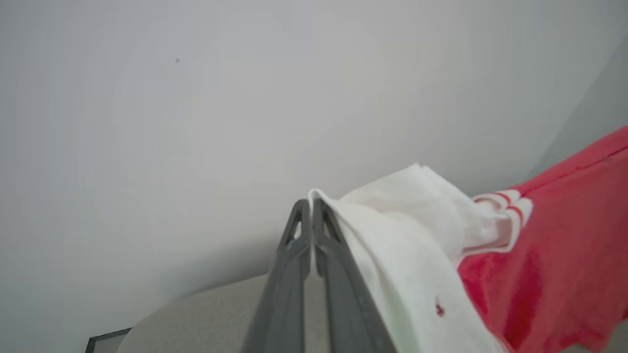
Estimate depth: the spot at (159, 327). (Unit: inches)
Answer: 14.8in
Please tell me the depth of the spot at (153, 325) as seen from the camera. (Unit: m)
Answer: 0.383m
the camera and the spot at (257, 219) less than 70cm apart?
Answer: yep
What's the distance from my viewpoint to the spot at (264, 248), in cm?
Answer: 57.6cm
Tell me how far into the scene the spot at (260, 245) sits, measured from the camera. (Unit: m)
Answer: 0.567m
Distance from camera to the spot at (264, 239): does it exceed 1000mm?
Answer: nope
